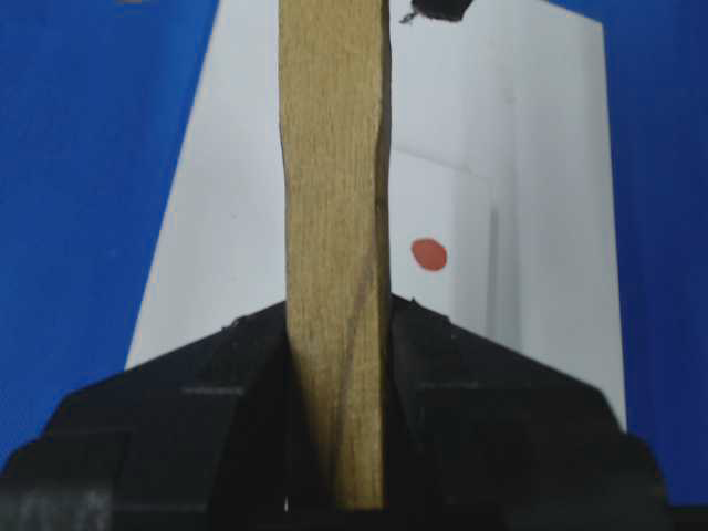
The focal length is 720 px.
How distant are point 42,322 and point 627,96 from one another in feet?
1.10

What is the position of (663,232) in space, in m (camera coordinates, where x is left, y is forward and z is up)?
(-0.170, 0.389, 0.023)

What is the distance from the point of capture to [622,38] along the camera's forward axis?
432 mm

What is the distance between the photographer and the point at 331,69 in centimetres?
12.8

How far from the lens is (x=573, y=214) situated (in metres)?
0.37

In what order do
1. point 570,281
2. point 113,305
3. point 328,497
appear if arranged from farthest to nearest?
1. point 570,281
2. point 113,305
3. point 328,497

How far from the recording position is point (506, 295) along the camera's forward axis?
0.35 metres

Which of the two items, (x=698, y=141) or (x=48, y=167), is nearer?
(x=48, y=167)

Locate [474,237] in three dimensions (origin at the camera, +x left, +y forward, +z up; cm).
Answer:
(-5.7, 32.9, 1.8)

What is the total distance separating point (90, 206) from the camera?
29.8 cm

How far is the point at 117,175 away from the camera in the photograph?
0.31m

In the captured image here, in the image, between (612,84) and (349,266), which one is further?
(612,84)

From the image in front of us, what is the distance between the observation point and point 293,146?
129mm

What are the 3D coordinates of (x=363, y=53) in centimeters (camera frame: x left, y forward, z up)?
(-0.2, 12.8, 3.9)

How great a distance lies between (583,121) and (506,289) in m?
0.12

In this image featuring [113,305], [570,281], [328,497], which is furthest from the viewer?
[570,281]

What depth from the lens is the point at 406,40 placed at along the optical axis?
377 millimetres

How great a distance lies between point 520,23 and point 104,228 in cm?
25.9

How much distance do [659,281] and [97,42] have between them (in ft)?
0.99

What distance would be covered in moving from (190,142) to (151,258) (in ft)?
0.19

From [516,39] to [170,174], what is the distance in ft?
0.70

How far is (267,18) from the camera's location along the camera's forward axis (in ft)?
1.16

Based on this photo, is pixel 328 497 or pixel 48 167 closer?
pixel 328 497
